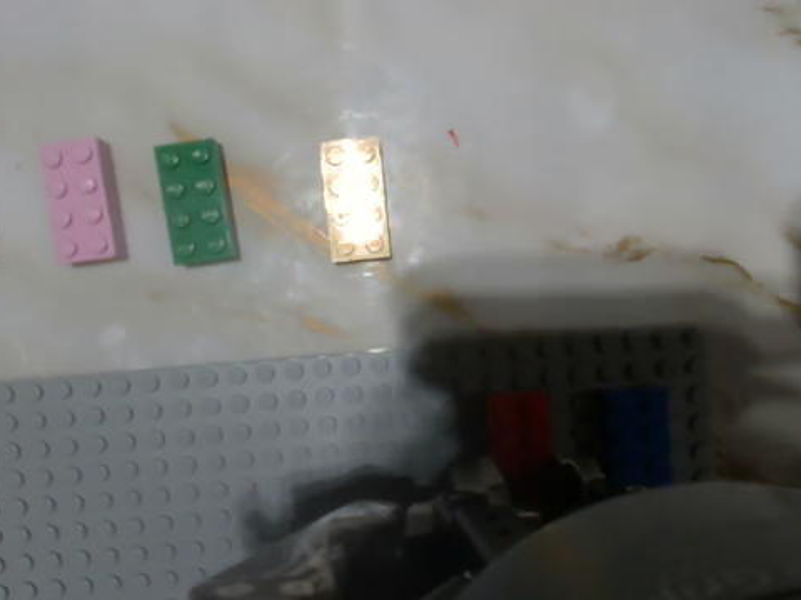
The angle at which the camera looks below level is 87 deg.
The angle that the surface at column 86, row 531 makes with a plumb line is 87 deg.
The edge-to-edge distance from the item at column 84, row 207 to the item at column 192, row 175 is 0.013 m.
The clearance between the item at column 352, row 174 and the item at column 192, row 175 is 0.025 m.
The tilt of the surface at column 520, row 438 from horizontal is 1 deg.
